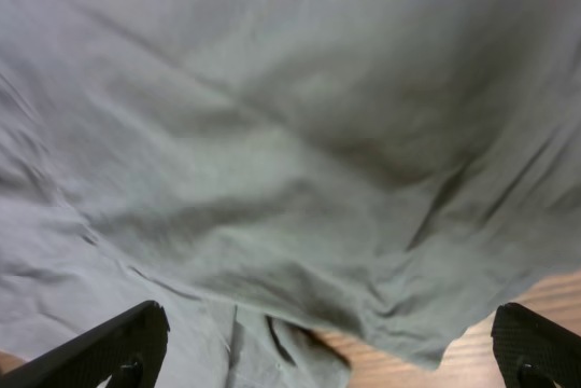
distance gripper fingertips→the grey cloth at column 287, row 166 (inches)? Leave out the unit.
4.9
